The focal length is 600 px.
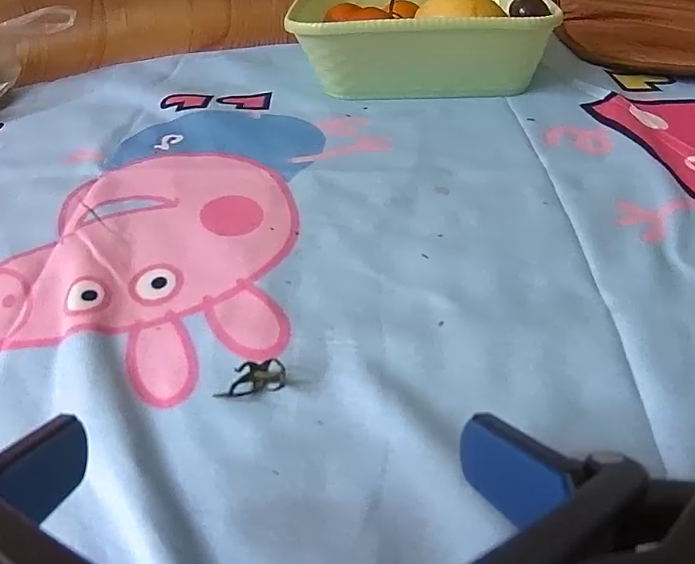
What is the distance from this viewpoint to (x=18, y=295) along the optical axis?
0.233 metres

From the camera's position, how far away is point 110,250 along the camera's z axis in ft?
0.821

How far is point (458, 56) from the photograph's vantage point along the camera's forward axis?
319mm

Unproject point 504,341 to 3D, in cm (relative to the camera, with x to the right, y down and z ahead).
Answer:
(5.3, 2.0, 19.5)

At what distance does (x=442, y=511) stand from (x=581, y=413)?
0.177 ft

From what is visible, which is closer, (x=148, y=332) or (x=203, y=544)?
(x=203, y=544)

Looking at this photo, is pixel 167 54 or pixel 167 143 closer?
pixel 167 143

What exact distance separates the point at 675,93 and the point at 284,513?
1.149 ft

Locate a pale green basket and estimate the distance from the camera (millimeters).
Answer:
(419, 54), 319 millimeters

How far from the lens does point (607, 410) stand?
170mm

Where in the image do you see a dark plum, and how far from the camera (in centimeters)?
(526,7), 31.8 centimeters

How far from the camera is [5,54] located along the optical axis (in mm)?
427

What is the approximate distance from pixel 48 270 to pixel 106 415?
0.322 feet

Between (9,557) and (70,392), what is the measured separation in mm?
139

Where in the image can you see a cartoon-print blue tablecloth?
(426, 227)

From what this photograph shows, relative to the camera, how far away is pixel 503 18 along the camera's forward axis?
11.74 inches

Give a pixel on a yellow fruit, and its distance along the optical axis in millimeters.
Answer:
[458,4], 320 millimeters

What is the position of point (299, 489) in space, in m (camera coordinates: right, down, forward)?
(-0.013, 0.058, 0.160)

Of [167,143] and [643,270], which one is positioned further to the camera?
[167,143]

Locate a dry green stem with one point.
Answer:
(256, 380)

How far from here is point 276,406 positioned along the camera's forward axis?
0.599 ft

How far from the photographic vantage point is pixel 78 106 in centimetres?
39.8
